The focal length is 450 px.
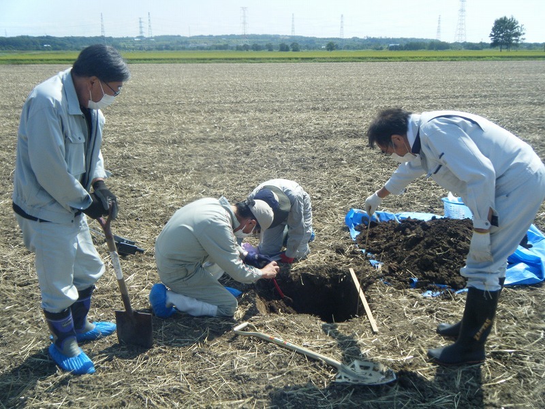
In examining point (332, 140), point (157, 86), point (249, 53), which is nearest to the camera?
point (332, 140)

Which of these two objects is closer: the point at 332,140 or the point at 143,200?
the point at 143,200

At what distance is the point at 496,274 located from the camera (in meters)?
3.35

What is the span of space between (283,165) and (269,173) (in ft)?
1.59

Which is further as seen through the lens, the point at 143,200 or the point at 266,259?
the point at 143,200

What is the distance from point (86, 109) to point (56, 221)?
0.86 m

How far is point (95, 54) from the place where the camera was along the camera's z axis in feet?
10.5

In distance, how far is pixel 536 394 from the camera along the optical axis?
335 centimetres

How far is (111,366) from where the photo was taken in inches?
143

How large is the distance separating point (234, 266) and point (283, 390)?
113cm

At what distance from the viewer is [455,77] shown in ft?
80.4

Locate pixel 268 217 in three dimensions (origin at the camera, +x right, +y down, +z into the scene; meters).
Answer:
(-0.04, 0.12, 4.36)

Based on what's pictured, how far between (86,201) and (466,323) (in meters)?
3.03

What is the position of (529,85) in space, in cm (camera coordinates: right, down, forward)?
(1151, -532, 2033)

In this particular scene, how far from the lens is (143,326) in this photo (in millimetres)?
3758

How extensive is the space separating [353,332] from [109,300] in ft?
7.88

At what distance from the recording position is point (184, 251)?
4.11m

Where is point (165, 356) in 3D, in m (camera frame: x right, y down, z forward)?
(-0.88, 1.25, 3.73)

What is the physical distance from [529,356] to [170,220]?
3297 mm

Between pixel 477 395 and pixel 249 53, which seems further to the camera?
pixel 249 53

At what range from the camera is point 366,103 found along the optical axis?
15672 millimetres

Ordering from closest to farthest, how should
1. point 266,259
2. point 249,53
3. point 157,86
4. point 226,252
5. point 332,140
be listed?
point 226,252 < point 266,259 < point 332,140 < point 157,86 < point 249,53

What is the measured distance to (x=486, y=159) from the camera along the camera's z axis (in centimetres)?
308
